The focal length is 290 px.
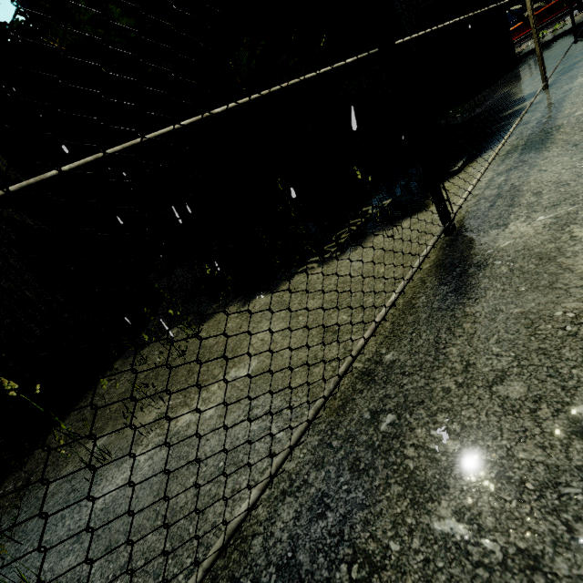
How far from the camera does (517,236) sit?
6.59ft

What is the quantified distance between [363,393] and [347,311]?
89cm

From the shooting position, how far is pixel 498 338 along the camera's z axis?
4.63 ft

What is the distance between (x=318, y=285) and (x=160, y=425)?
6.34 feet

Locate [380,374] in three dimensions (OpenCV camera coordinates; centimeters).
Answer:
(49, 46, 160)

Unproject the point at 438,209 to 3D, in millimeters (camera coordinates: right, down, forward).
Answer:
(1202, -673, 2381)

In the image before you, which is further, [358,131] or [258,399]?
[358,131]

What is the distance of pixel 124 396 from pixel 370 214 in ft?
13.3

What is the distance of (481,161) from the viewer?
372cm

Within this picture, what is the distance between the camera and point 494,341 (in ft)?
4.63

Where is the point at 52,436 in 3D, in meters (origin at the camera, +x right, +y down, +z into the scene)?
(-2.88, 1.75, 3.52)

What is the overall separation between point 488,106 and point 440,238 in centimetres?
676

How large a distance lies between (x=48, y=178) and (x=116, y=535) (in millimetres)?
1882

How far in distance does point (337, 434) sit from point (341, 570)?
20.2 inches

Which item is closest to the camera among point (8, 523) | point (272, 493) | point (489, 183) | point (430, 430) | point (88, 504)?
point (430, 430)

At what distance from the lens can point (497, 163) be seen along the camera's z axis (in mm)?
3361

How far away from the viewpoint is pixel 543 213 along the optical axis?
6.83ft

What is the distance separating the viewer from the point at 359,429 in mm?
1382

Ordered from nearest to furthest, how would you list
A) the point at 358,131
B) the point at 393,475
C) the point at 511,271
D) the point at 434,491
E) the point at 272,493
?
the point at 434,491, the point at 393,475, the point at 272,493, the point at 511,271, the point at 358,131

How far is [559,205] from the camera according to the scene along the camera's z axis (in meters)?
2.06

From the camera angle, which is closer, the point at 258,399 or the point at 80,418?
the point at 258,399

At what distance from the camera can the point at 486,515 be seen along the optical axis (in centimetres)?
92

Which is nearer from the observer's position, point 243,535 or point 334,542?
point 334,542
